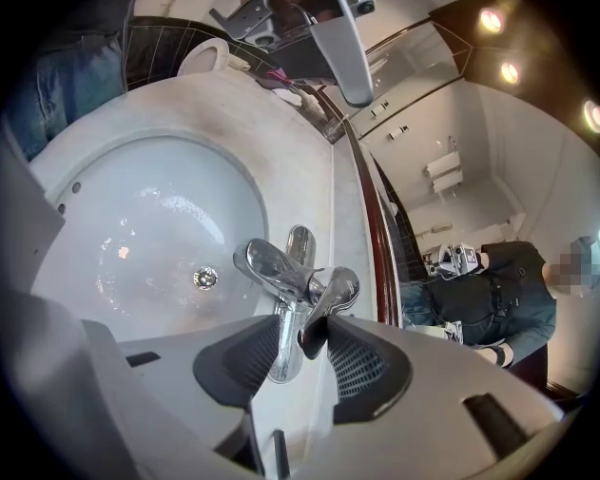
how far between point (384,305) and point (260,279)
(A) 7.4 inches
(B) 3.6 inches
(C) 15.3 inches
Answer:
(A) 7.4 inches
how far between point (223,131) and point (239,138)
(A) 0.7 inches
(B) 0.2 inches
(C) 1.4 inches
(D) 0.3 inches
Answer:
(C) 1.4 inches
how far between point (287,185) and point (264,245)
(A) 9.3 inches
(B) 32.0 inches
(C) 17.2 inches
Answer:
(A) 9.3 inches
Quick one: depth of point (198,123)?
(A) 8.1 inches
(B) 17.6 inches
(C) 12.0 inches
Answer:
(A) 8.1 inches
How far is point (287,185) from me, looking through this camera?
(A) 12.4 inches
(B) 24.2 inches
Answer:
(A) 12.4 inches
Point (223,131) is how far from the camera?
(A) 9.6 inches
(B) 15.3 inches
(C) 24.5 inches
(D) 6.0 inches
Answer:
(A) 9.6 inches
